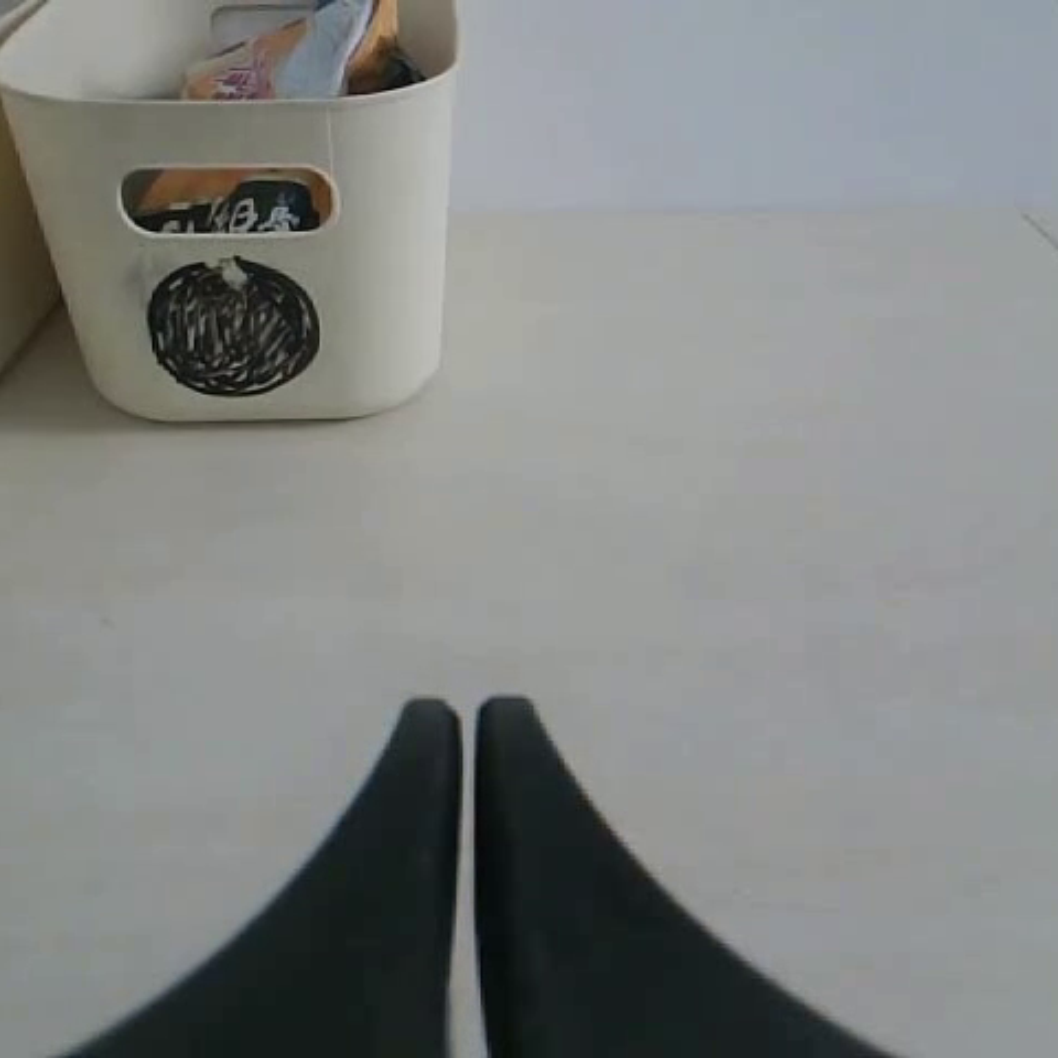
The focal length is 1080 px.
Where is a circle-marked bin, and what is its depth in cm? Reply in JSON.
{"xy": [294, 325], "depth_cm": 44.1}
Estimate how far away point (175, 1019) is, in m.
0.062
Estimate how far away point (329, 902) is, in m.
0.077
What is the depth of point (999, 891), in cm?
29.6
